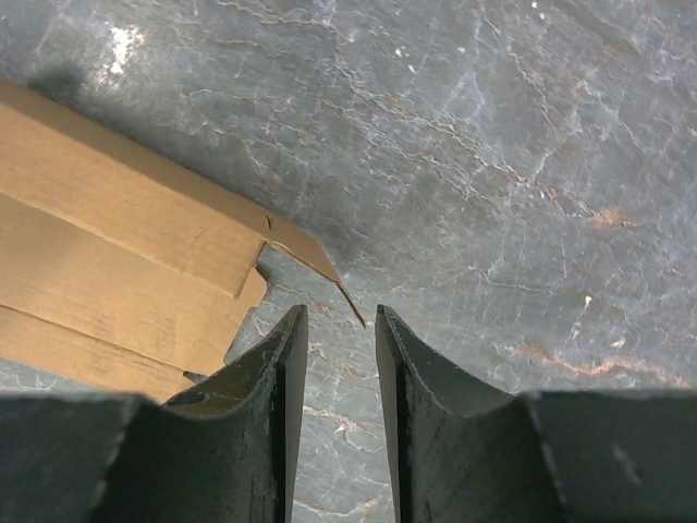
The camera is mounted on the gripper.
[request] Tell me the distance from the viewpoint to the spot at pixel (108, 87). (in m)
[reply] 0.201
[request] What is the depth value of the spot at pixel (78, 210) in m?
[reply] 0.136
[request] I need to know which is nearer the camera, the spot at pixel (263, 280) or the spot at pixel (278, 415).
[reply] spot at pixel (278, 415)
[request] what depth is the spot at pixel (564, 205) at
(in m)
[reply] 0.261
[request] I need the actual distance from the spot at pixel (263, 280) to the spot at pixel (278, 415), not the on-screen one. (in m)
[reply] 0.166
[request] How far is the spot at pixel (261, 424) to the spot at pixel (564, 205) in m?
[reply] 0.252
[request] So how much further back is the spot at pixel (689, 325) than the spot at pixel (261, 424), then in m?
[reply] 0.242
